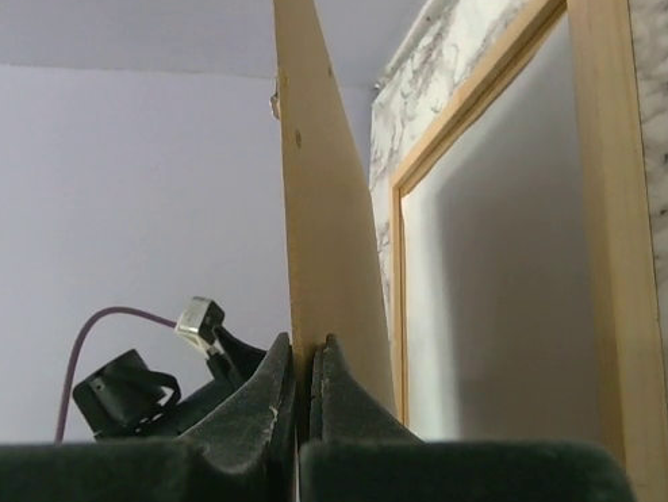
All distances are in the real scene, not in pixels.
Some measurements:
Question: What distance separates the point at column 218, row 33 from the point at column 551, row 422? Reply in plain English.
Answer: Best guess: 22.4in.

Question: At what distance from the camera does the point at column 551, row 422 appear? Reply in plain English.
Answer: 11.0in from the camera.

Question: What's the range from the camera to the point at column 647, row 372? Reply in plain English.
Answer: Around 8.2in.

Question: Depth to the point at column 48, row 276, please. Reply in plain English.
Answer: Approximately 29.0in.

